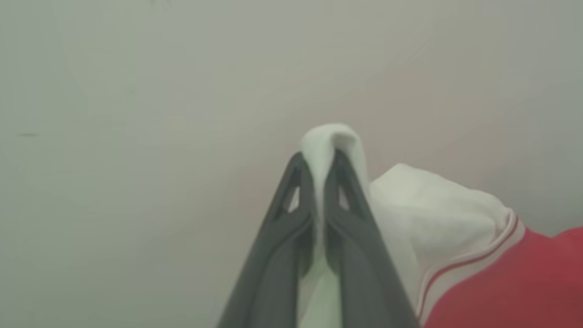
the spot at x=453, y=77 depth (from camera) (cm) = 33.6
the spot at x=99, y=250 z distance from camera (cm) = 34.9
the spot at x=33, y=132 camera range (cm) = 29.6
camera range to the spot at x=194, y=103 (cm) = 30.6
nearer the camera, the spot at x=518, y=175 or the spot at x=28, y=152 = spot at x=28, y=152
the spot at x=223, y=276 depth value (cm) = 38.3
est. distance the spot at x=518, y=175 to the spot at x=453, y=77 (cm) = 15.6
